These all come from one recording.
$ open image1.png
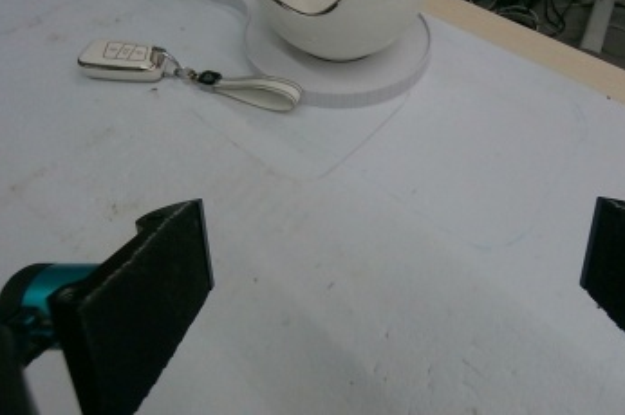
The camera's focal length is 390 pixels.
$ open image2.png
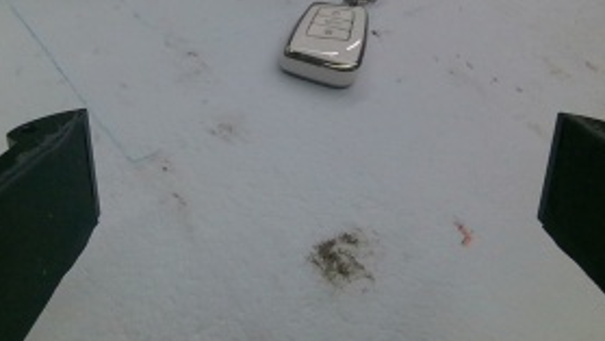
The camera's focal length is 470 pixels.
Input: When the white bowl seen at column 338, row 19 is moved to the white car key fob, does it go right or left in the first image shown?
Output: left
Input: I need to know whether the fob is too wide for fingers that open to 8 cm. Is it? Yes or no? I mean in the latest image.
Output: no
